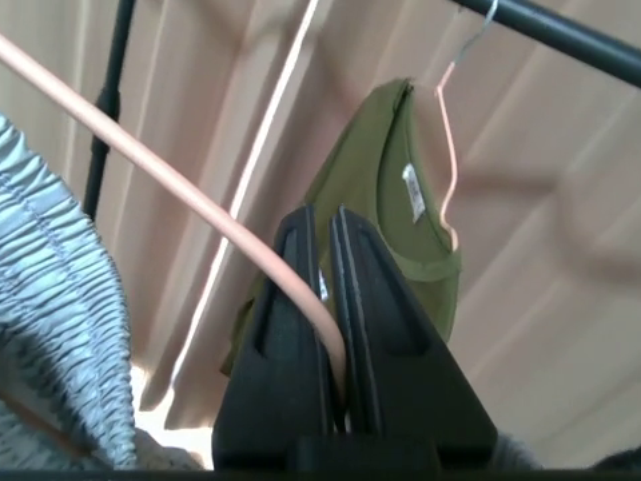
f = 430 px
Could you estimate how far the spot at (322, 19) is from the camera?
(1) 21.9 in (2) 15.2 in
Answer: (1) 21.9 in
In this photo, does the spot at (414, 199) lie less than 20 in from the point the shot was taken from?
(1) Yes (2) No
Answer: (1) Yes
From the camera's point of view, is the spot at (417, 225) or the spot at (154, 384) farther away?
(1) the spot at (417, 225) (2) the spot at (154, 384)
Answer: (2) the spot at (154, 384)
